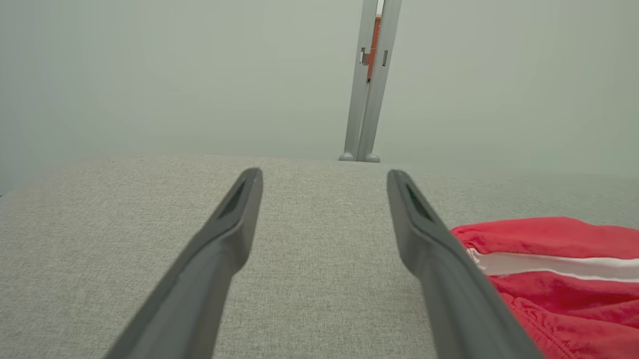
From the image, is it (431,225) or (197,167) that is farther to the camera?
(197,167)

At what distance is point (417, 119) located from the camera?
0.778 metres

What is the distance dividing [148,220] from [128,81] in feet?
1.678

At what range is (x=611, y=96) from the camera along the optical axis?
795 millimetres

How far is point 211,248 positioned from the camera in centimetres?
7.4

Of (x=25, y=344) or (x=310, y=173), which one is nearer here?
(x=25, y=344)

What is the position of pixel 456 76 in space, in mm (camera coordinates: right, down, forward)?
(324, -244, 730)

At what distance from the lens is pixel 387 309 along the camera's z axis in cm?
24.6

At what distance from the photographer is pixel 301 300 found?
0.809 feet

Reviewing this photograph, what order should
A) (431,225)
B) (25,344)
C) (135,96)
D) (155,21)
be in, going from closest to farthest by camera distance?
(431,225) → (25,344) → (155,21) → (135,96)

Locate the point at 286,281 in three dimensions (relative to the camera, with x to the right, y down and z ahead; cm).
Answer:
(-2.7, 8.4, 26.1)

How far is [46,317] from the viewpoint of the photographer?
21.7 cm

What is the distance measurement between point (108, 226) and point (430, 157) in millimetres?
744

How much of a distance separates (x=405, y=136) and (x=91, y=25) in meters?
0.752

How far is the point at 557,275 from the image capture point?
0.221 meters

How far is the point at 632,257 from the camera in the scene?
0.228 meters

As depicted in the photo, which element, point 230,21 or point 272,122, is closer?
point 230,21

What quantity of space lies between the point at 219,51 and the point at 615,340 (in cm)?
71.9

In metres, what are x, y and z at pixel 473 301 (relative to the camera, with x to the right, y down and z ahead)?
(0.031, 0.024, 0.063)

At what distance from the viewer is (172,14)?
2.010 ft

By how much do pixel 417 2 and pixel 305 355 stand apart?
2.259ft

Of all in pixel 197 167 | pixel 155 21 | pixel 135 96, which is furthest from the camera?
pixel 135 96

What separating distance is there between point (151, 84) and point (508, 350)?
31.00 inches
